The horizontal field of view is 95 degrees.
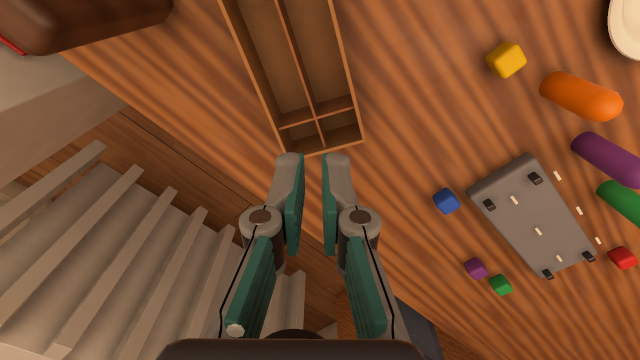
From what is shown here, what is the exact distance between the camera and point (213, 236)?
49.43 inches

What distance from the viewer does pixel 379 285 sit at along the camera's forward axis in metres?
0.081

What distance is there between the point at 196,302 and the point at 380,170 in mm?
859

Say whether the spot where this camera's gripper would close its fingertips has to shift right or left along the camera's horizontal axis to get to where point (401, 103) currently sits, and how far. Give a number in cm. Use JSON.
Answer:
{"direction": "right", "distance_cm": 9.8}

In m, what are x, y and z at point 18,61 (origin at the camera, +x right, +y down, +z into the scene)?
(-0.382, -0.150, 0.371)

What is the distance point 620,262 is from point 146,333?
103.2cm

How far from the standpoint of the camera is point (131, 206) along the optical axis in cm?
106.1

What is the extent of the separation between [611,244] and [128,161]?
1480 mm

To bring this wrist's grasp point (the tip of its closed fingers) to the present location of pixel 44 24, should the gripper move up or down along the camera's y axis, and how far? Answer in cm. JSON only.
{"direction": "up", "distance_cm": 8.5}

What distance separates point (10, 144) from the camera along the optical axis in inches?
15.31

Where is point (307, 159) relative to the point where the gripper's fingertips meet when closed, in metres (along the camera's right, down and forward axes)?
(-0.013, -0.032, 0.244)

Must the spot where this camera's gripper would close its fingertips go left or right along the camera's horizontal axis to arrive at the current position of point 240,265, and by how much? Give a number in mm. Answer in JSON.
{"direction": "left", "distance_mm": 20}

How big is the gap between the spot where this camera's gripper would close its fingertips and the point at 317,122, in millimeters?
181

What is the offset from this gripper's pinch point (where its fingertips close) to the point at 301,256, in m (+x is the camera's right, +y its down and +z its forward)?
(-0.094, 0.399, 1.412)

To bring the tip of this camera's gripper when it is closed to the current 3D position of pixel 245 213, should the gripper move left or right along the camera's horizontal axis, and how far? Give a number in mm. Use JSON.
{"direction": "left", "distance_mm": 23}

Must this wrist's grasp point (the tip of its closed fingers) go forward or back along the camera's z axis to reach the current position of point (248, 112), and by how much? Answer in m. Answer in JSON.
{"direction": "forward", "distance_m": 0.208}

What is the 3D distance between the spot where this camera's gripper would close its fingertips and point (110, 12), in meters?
0.187

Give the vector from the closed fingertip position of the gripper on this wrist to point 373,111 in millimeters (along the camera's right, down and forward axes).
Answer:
(66, -85, 208)

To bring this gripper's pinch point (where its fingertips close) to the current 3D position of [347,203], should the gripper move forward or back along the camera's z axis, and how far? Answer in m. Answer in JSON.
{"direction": "back", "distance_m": 0.027}

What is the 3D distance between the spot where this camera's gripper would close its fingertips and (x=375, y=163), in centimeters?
26.1
